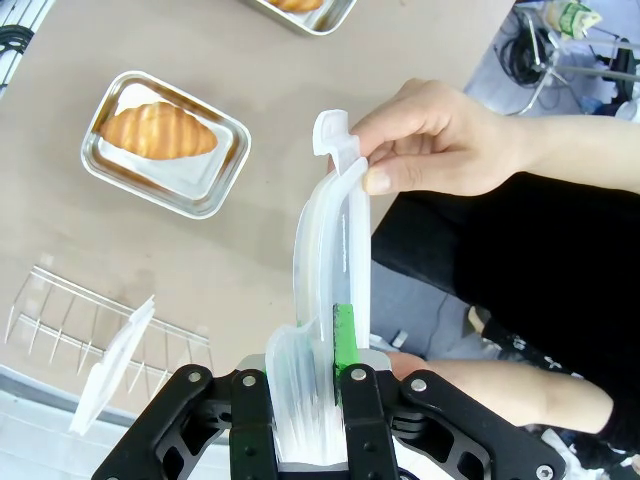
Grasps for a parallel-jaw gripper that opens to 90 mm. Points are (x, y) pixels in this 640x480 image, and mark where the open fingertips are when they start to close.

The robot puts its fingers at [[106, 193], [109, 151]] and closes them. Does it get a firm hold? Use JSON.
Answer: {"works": false, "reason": "off_balance"}

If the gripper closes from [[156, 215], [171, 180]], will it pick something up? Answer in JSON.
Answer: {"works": true}

